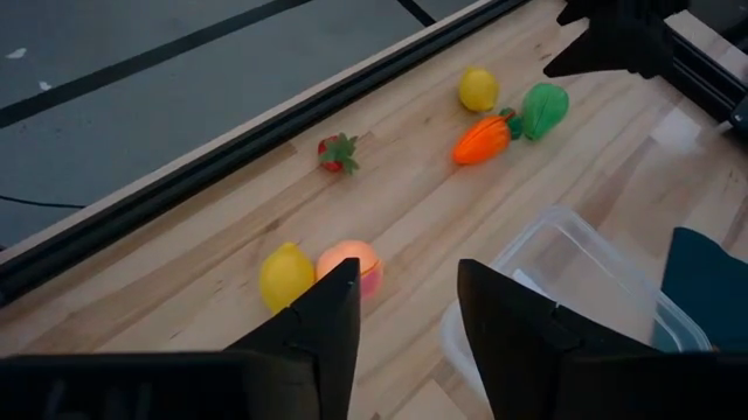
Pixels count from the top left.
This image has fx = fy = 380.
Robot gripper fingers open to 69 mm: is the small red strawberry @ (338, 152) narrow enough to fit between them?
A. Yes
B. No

A

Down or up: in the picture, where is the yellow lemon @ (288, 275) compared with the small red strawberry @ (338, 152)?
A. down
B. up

A

